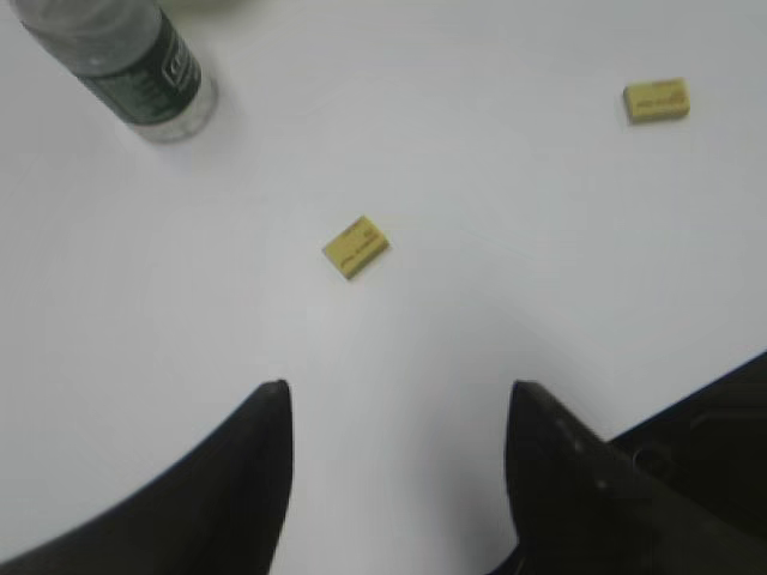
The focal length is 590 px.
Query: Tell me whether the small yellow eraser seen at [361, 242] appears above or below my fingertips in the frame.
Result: above
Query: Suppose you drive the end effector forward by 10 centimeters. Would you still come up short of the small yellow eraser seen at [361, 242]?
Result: yes
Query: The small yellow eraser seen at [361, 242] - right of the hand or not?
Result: no
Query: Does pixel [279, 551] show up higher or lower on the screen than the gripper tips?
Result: lower
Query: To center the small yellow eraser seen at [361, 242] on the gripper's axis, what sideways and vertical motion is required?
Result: 1.7 centimeters left, 2.9 centimeters down
